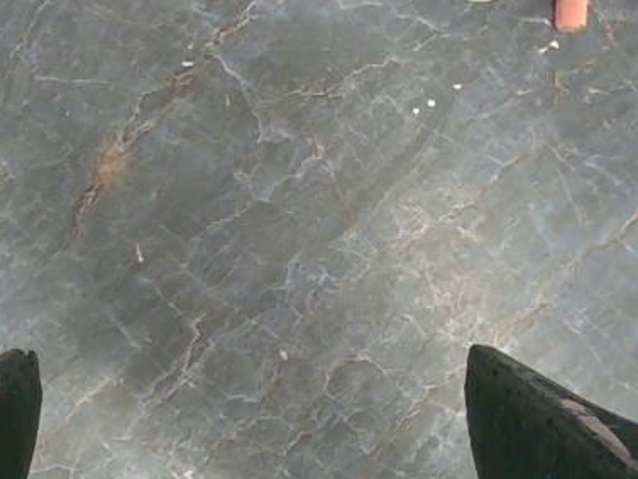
Between pixel (x=68, y=85) and pixel (x=608, y=137), the object deeper in the scene is pixel (x=608, y=137).
Pixel (x=559, y=82) is at a depth of 0.326 meters.
The actual distance between pixel (x=608, y=137) and pixel (x=486, y=83) is close to 0.060 meters.
From the viewpoint of this photo, pixel (x=486, y=83) is 0.319 meters away.
Pixel (x=266, y=232) appears at a camera distance of 0.301 meters.
